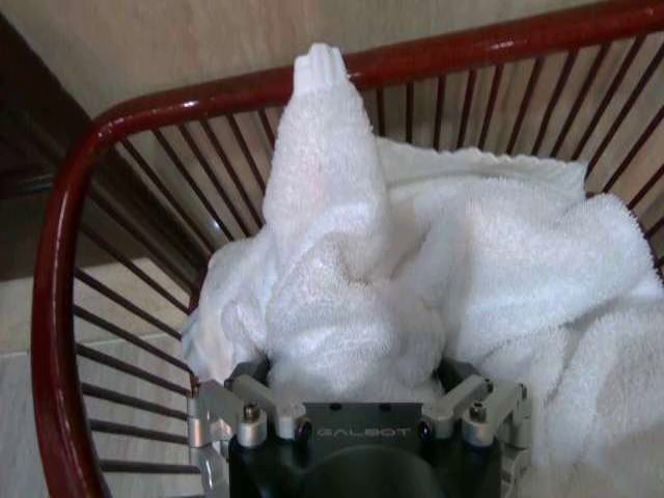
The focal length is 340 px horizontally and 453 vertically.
<question>What's the depth to the surface at <50, 426>?</question>
<answer>approx. 5.9 inches</answer>
<question>Please tell me the depth of the surface at <56, 221> as seen from the camera.</question>
<answer>approx. 7.3 inches</answer>
<question>Compute the depth of the surface at <47, 397> in camera coordinates.</question>
<answer>approx. 6.0 inches</answer>
<question>Estimate the real-world distance between the surface at <358, 38> and the surface at <50, 426>.</question>
<answer>approx. 8.8 inches</answer>
<question>What's the range from the camera to the surface at <268, 48>?</question>
<answer>approx. 8.4 inches</answer>
<question>Distance of the surface at <145, 115> from the lens?</question>
<answer>approx. 8.3 inches</answer>
<question>How far is the surface at <268, 48> away from the surface at <56, 221>?</question>
<answer>approx. 5.6 inches</answer>
